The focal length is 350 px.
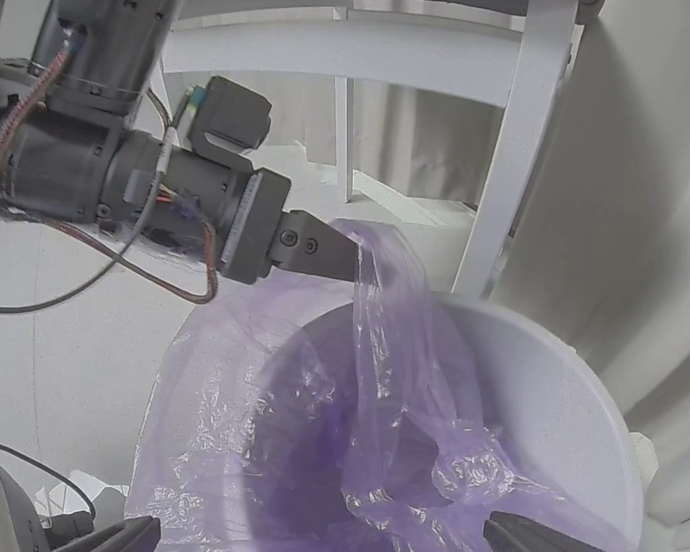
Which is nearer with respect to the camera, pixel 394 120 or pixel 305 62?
pixel 305 62

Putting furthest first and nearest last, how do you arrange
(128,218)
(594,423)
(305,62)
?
(305,62) → (594,423) → (128,218)

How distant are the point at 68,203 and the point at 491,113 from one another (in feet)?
2.204

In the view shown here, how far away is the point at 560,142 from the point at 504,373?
0.893 feet

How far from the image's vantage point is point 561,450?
19.6 centimetres

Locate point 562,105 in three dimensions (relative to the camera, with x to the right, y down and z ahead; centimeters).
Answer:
(22.8, -18.7, 33.3)

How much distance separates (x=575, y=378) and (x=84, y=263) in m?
0.851

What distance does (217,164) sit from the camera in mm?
163

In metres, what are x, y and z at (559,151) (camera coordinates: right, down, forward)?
(0.234, -0.143, 0.357)

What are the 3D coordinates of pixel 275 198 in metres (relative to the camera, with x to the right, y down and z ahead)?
(-0.032, -0.036, 0.162)

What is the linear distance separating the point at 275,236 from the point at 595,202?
377 mm

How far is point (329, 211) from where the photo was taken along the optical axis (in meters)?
0.763

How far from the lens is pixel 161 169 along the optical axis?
0.494ft

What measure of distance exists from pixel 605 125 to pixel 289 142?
84.2 cm

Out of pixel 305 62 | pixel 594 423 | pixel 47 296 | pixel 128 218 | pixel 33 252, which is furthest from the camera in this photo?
pixel 33 252

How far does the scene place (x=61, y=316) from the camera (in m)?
0.538

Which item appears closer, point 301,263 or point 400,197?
point 301,263

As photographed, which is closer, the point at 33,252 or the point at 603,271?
the point at 603,271

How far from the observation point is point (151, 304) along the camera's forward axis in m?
0.557

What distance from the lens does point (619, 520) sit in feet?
0.415

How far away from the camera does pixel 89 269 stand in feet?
2.098

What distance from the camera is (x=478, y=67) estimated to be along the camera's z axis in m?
0.188

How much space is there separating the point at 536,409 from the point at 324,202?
0.641 meters
